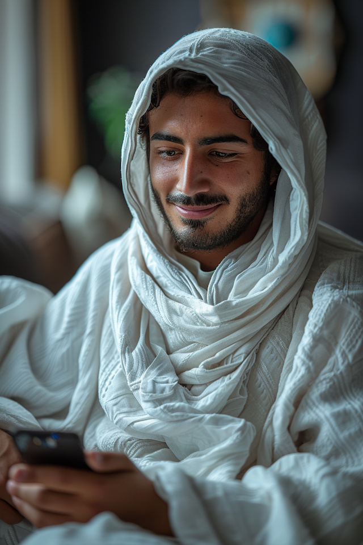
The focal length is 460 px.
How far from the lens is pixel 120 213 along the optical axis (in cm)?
300

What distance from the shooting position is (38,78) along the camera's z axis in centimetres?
314

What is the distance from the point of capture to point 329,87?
2805 mm

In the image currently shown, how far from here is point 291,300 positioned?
1.05 meters

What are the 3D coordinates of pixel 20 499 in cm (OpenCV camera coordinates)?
(-28, 39, 79)

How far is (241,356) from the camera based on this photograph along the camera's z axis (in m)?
1.01

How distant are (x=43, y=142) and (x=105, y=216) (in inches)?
35.3

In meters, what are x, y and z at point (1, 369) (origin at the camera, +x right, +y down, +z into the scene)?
(-0.49, 0.26, 1.24)

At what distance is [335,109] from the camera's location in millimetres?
2852

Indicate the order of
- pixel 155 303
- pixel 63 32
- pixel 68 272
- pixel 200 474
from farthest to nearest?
pixel 63 32
pixel 68 272
pixel 155 303
pixel 200 474

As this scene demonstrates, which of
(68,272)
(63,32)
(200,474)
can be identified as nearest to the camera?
(200,474)

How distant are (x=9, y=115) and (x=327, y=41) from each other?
6.86ft

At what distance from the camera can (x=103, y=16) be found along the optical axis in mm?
3289

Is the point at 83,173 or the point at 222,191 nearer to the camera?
the point at 222,191

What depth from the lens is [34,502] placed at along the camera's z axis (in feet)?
2.50

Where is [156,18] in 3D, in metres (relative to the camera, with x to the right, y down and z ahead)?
(-0.18, -1.77, 3.20)

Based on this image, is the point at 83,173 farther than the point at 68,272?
Yes

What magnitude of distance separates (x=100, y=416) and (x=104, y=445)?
0.10 meters

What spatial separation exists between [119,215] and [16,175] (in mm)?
845

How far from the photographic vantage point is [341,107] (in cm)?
284

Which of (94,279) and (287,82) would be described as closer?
(287,82)

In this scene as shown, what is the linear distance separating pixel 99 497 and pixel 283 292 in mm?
567

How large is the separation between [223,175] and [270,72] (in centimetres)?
25
